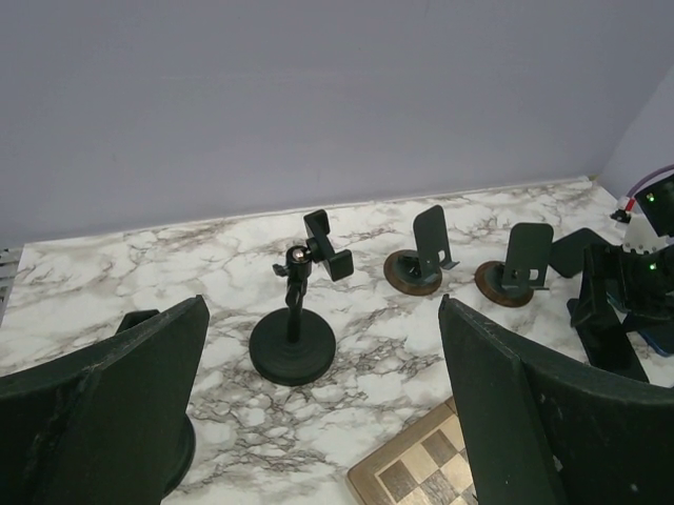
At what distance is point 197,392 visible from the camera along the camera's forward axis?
0.49 meters

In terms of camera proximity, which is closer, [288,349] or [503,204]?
[288,349]

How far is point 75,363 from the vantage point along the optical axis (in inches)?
3.43

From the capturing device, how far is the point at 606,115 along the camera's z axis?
2.675 ft

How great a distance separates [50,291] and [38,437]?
60.7cm

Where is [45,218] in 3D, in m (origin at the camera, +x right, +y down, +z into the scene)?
(-0.442, -0.059, 0.612)

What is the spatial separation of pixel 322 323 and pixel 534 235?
1.074 ft

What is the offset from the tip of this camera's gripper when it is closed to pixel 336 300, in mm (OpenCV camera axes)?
(1, 44, 459)

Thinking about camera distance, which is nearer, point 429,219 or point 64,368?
point 64,368

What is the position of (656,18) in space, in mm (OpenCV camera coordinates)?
(529, -400, 684)

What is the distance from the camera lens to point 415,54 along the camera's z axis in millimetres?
603

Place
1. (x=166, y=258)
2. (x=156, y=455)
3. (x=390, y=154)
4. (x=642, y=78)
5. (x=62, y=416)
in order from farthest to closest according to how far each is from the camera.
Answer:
(x=642, y=78) → (x=390, y=154) → (x=166, y=258) → (x=156, y=455) → (x=62, y=416)

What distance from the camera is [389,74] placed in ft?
2.01

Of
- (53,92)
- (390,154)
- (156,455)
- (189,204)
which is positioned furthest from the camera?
(390,154)

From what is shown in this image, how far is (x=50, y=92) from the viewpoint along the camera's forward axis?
0.50 meters

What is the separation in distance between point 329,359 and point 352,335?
5.8cm

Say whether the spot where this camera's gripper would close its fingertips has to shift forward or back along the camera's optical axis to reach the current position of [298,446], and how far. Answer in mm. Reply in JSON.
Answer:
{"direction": "forward", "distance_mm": 310}

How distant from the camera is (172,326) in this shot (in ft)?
0.39

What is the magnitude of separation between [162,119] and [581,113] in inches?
29.64

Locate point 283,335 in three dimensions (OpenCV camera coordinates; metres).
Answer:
(-0.072, 0.100, 0.531)

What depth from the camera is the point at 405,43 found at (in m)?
0.59

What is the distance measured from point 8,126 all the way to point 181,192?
225 millimetres

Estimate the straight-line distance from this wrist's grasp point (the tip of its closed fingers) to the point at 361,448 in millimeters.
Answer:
374

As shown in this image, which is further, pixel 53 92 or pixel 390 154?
pixel 390 154

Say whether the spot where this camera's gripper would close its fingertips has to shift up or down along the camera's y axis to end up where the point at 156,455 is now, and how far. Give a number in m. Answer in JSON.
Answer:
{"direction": "down", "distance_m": 0.034}

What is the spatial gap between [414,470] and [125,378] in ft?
1.35

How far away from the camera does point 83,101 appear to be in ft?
1.69
